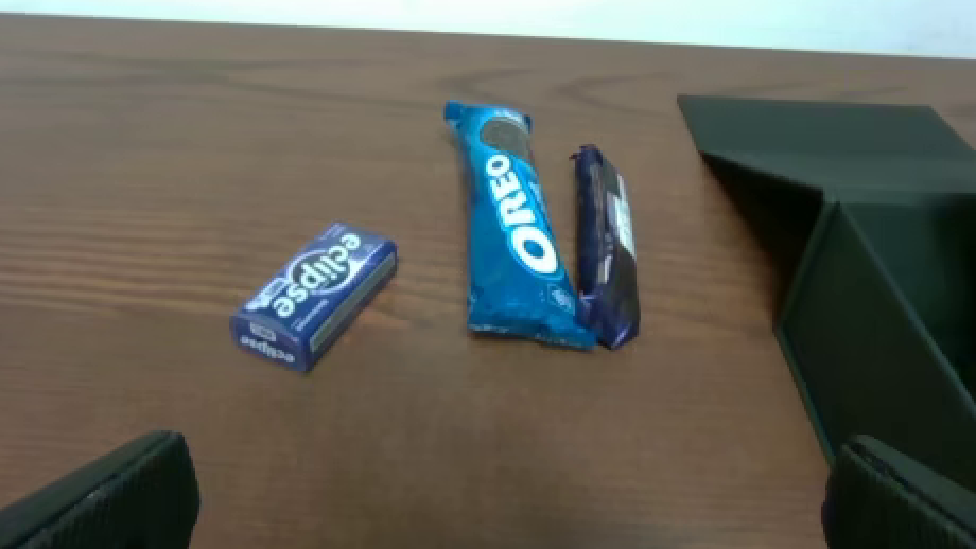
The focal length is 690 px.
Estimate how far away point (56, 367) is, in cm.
29.6
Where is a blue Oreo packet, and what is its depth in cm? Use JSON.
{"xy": [523, 299], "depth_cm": 30.1}
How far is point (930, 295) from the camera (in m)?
0.31
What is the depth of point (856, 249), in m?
0.27
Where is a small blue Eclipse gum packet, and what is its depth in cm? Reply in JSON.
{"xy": [295, 314], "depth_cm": 29.6}
